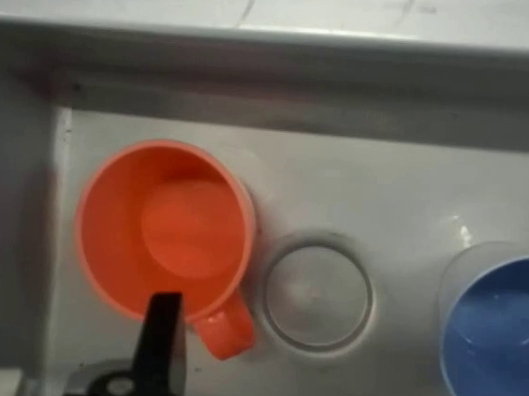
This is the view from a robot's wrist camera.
Does a 50 mm opening suffice to grasp the round drain across its width?
=> Yes.
what's the real distance the orange cup at <164, 216> to the round drain at <317, 285>
=> 63 mm.
